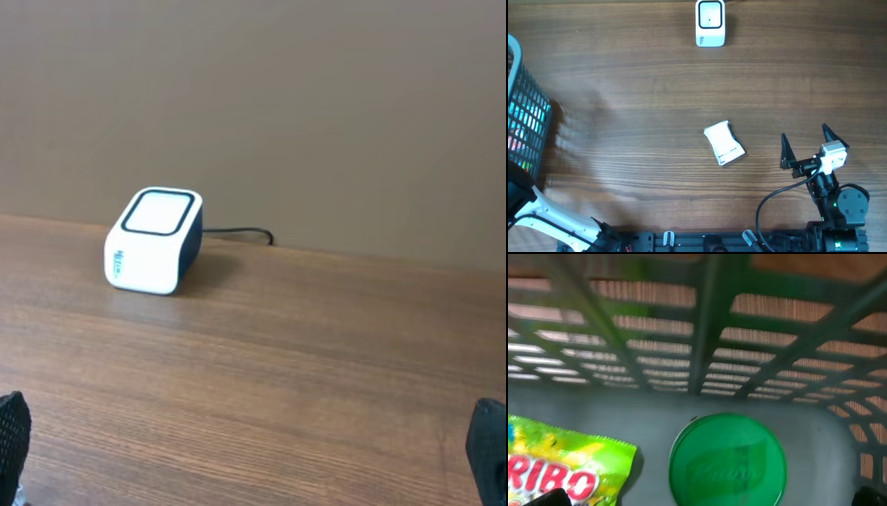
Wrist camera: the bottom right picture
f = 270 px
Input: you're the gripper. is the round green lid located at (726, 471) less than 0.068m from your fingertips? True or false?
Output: True
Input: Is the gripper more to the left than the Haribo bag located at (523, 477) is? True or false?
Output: False
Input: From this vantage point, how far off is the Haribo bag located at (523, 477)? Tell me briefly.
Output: Maybe 0.19m.
